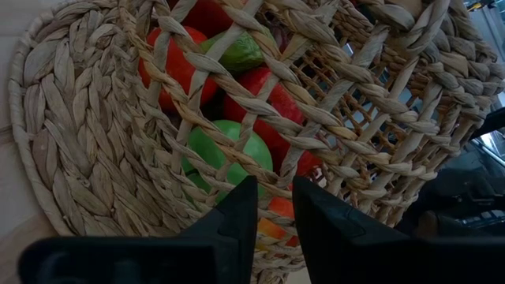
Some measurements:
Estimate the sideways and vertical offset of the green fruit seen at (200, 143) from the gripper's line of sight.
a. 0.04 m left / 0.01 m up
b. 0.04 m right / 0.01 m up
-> a. 0.04 m left / 0.01 m up
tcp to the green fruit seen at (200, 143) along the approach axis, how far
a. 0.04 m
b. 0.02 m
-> a. 0.04 m
